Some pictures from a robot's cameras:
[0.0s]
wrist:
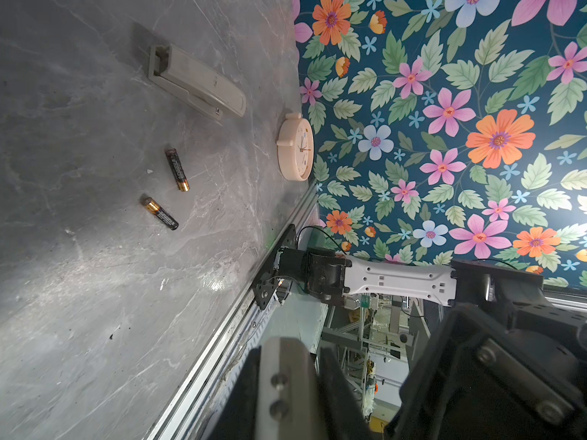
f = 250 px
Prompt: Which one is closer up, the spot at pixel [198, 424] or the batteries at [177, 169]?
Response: batteries at [177, 169]

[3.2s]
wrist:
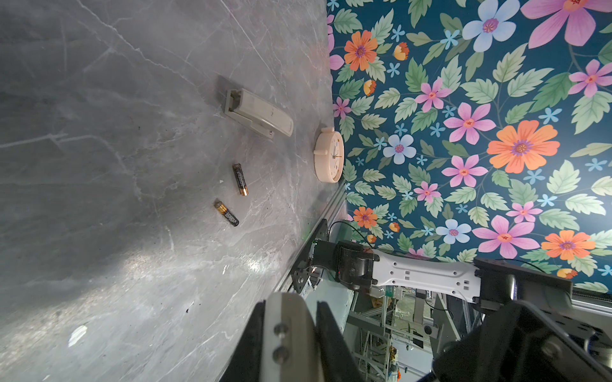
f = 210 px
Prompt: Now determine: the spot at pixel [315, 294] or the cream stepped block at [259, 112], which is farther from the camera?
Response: spot at pixel [315, 294]

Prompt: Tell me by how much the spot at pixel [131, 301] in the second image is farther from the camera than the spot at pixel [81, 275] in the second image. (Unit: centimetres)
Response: 3

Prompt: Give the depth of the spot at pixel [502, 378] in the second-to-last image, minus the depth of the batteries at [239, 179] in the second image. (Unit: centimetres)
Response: -20

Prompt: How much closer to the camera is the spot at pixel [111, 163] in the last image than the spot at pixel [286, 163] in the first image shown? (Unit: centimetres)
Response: 33

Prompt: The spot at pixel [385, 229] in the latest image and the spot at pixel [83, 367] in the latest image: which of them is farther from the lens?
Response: spot at pixel [385, 229] in the latest image

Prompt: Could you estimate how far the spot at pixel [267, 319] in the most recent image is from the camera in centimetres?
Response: 8

